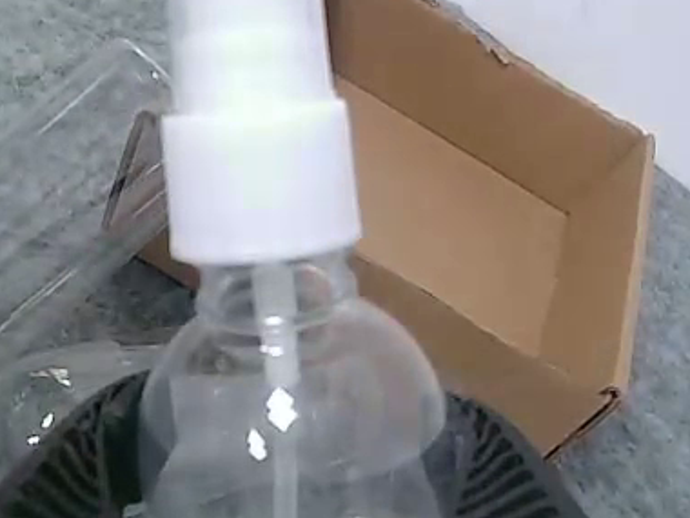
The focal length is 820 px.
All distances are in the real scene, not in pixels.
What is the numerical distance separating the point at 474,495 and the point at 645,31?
1.254 feet

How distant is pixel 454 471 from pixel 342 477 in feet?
0.05

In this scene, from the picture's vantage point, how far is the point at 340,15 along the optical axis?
1.149 ft

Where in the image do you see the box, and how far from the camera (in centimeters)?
(483, 220), 34.4 centimeters

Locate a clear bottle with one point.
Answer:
(285,400)

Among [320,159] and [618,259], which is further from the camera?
[618,259]

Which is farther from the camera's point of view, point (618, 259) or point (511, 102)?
point (511, 102)

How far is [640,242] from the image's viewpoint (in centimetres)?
28.2

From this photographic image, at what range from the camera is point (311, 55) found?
10.1 centimetres

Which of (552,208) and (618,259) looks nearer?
(618,259)

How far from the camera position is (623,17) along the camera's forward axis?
429 millimetres

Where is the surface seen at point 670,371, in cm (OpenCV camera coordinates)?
(13.0, 4.5, 33.4)

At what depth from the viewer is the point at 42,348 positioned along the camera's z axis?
225 mm

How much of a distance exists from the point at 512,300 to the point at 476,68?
3.95 inches

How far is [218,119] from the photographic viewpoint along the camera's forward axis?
97 millimetres

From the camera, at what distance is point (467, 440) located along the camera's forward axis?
0.11 meters

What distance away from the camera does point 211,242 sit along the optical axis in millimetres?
99

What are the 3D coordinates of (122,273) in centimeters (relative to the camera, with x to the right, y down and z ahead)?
(-6.9, 0.5, 25.4)
